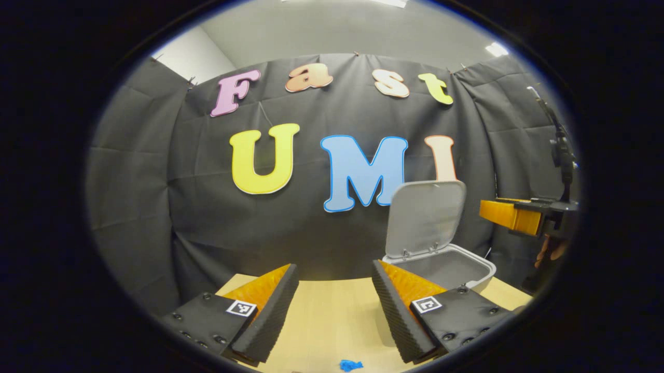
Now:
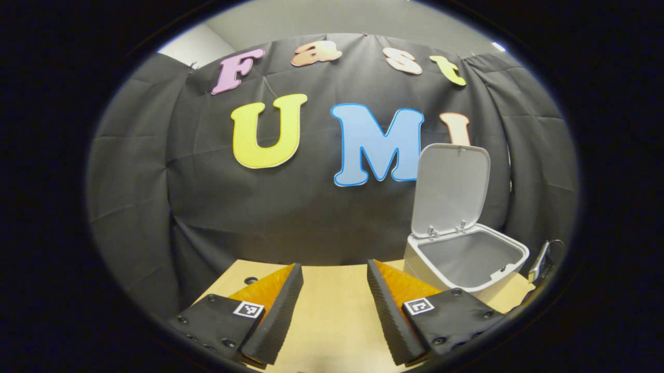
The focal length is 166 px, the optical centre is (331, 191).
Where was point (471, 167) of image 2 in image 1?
[444, 198]
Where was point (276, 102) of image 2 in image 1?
[271, 131]
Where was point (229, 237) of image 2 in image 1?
[228, 254]
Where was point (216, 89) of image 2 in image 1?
[215, 112]
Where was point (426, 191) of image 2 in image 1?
[401, 220]
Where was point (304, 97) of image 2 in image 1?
[296, 127]
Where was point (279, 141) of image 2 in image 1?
[274, 170]
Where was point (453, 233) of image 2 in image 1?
[425, 253]
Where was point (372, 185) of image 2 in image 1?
[358, 210]
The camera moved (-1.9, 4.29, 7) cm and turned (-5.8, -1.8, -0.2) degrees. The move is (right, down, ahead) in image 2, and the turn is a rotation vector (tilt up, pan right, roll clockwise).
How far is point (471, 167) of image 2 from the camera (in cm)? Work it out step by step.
In image 1: (444, 198)
Lens distortion: too large to triangulate
Depth by eye: about 26.5 cm
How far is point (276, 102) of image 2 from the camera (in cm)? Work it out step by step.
In image 1: (271, 131)
Lens distortion: too large to triangulate
Depth by eye: about 55.8 cm
